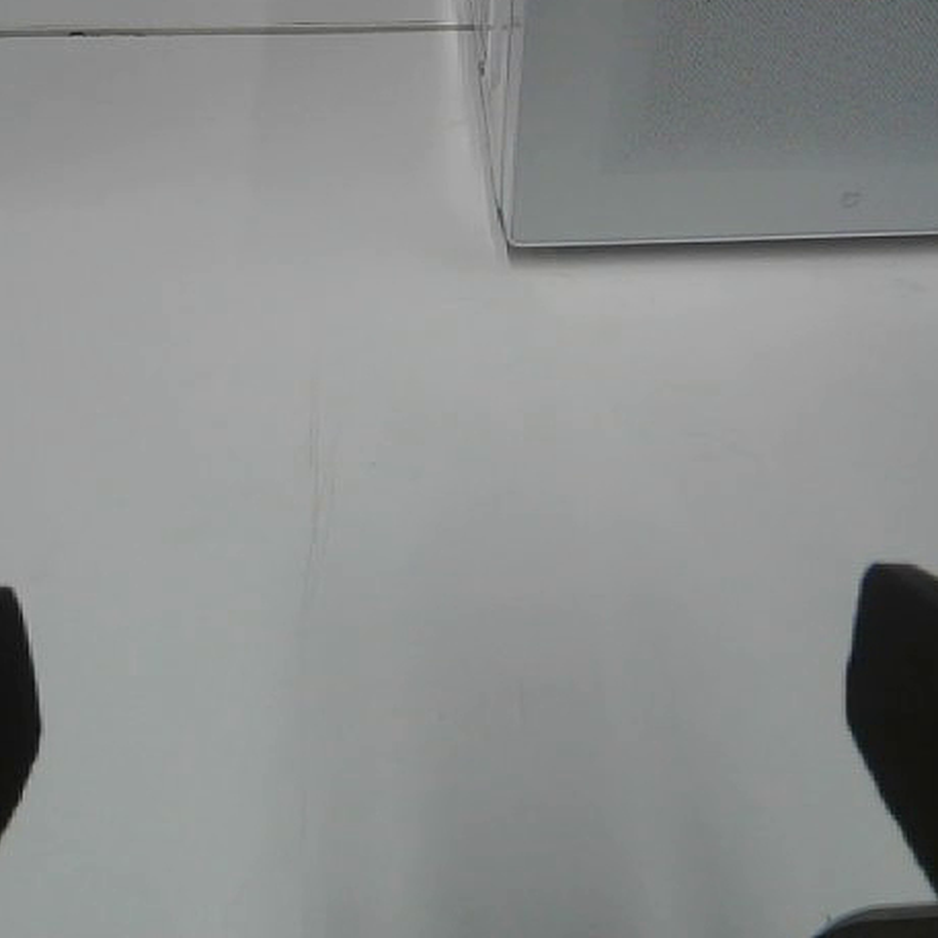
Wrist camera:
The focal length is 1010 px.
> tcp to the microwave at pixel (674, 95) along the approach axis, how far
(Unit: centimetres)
That'd be 40.5 cm.
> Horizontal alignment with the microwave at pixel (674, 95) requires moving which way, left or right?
From what I can see, right.
